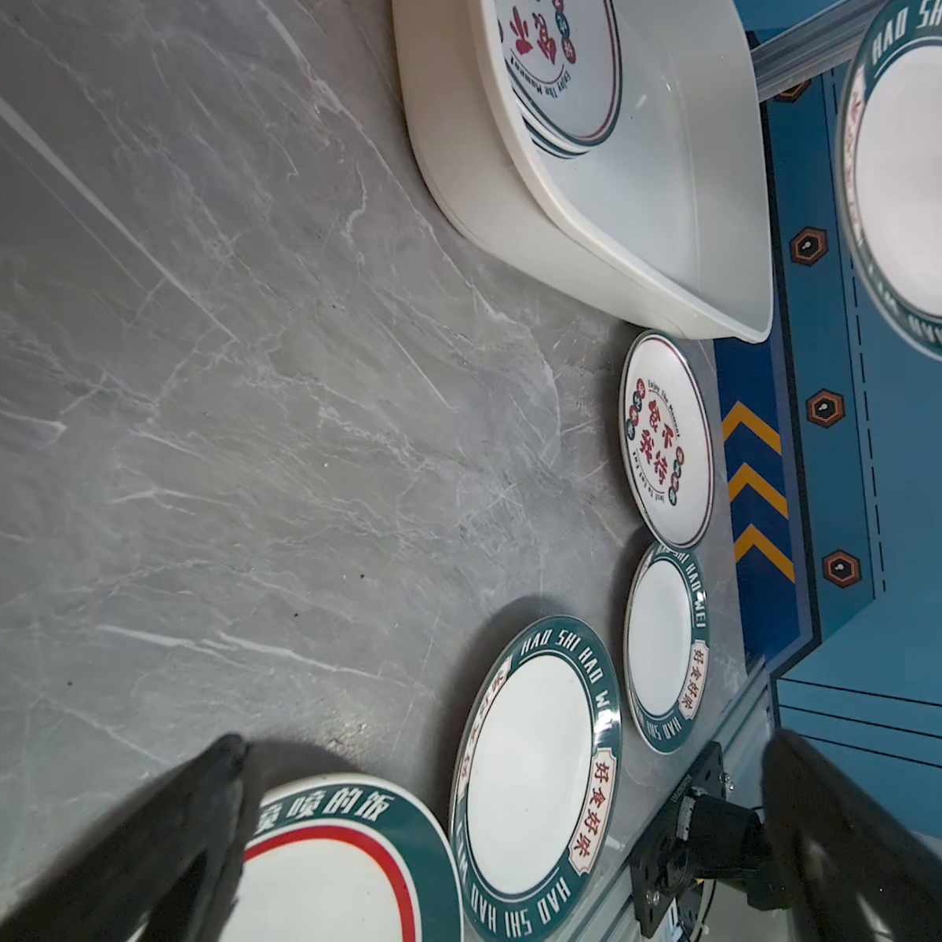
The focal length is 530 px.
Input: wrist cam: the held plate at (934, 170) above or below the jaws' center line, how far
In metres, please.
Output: 0.092 meters up relative to the gripper axis.
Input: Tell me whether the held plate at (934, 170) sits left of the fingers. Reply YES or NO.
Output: NO
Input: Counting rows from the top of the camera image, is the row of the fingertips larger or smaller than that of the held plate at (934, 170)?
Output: The row number is larger for the fingertips.
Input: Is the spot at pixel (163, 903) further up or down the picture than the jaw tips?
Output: In the picture, the spot at pixel (163, 903) appears further down.
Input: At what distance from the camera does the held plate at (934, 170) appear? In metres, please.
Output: Roughly 0.288 meters.
